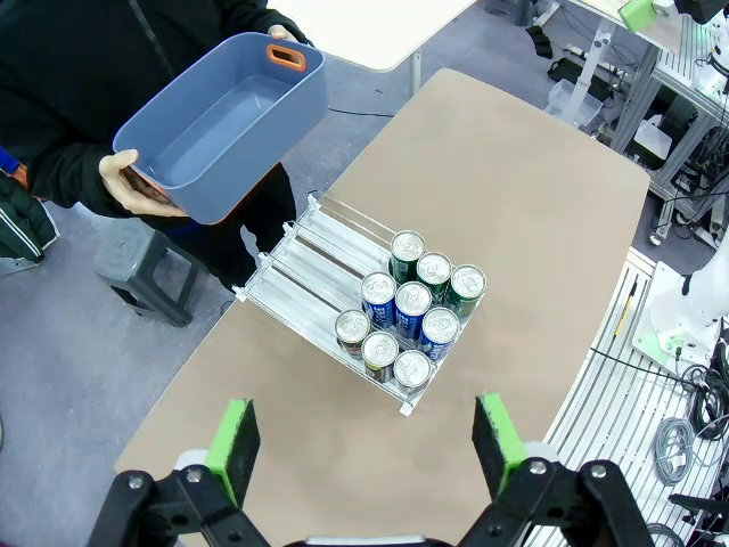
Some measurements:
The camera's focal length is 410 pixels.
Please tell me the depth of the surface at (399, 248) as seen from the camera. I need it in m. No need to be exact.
approximately 0.60 meters

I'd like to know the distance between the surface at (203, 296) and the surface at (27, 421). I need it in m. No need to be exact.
approximately 1.24 meters

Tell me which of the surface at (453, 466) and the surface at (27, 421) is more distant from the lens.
the surface at (27, 421)

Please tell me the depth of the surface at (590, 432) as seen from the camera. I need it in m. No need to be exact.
approximately 0.72 meters

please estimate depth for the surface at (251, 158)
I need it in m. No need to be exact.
approximately 0.50 meters

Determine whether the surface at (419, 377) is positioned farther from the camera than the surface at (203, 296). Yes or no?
no

